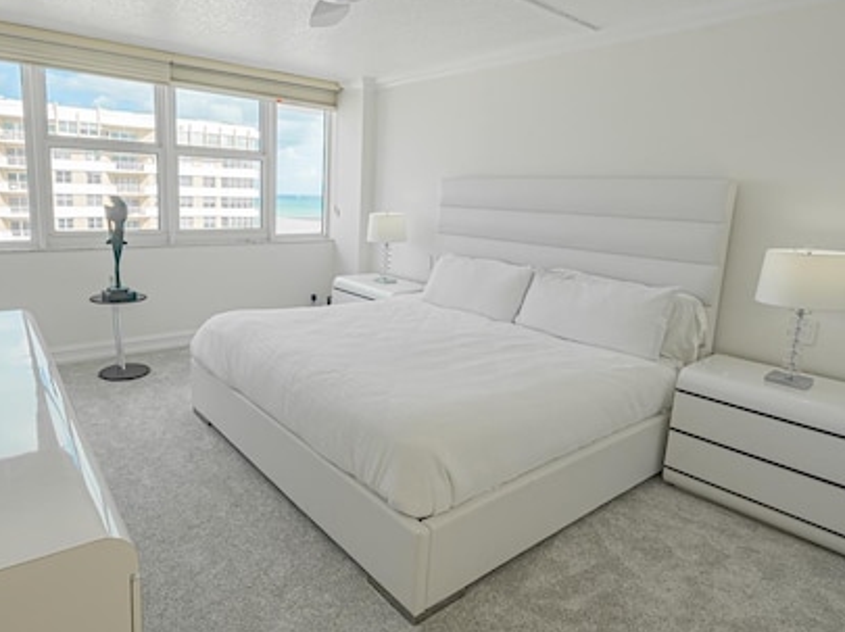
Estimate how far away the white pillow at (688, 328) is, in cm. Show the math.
Edge pixels: (694, 296), (680, 365)
Physical span ≈ 35.6 cm
Span in pixels = √((694 − 680)² + (365 − 296)²) = 70 px
Focal length ≈ 540 px
Distance from the camera = focal length × physical span ÷ span in pixels = 540 × 35.6 ÷ 70 = 274.6 cm
